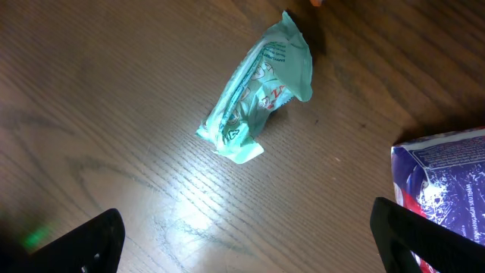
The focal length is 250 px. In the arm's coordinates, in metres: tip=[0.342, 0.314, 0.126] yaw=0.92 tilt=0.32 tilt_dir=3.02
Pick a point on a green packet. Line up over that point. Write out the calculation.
Green packet: at (258, 99)
Spot straight below the gripper: (265, 152)
Gap right in the picture: about -0.005 m
Gap up in the picture: about 0.048 m
Picture right, in the arm's axes = (cos(yaw), sin(yaw)) = (cos(0.92), sin(0.92)) = (0.606, 0.796)
Picture up, in the arm's axes = (-sin(yaw), cos(yaw)) = (-0.796, 0.606)
Move = gap right * picture right + gap up * picture up = -0.005 * (0.606, 0.796) + 0.048 * (-0.796, 0.606) = (-0.041, 0.025) m
Target = tip + move = (0.342, 0.314) + (-0.041, 0.025) = (0.301, 0.339) m
Length of the move = sqrt((-0.041)^2 + 0.025^2) = 0.048 m
Lined up before the move (within 0.02 m)? 0.048 >= 0.02, so no
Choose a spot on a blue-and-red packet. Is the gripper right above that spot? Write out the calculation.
Blue-and-red packet: at (439, 182)
Spot straight below the gripper: (265, 152)
Gap right in the picture: about 0.115 m
Gap up in the picture: about -0.003 m
Picture right, in the arm's axes = (cos(yaw), sin(yaw)) = (cos(0.92), sin(0.92)) = (0.606, 0.796)
Picture up, in the arm's axes = (-sin(yaw), cos(yaw)) = (-0.796, 0.606)
Move = gap right * picture right + gap up * picture up = 0.115 * (0.606, 0.796) + (-0.003) * (-0.796, 0.606) = (0.072, 0.090) m
Target = tip + move = (0.342, 0.314) + (0.072, 0.090) = (0.414, 0.404) m
Length of the move = sqrt(0.072^2 + 0.090^2) = 0.115 m
Lined up (within 0.02 m)? 0.115 >= 0.02, so no
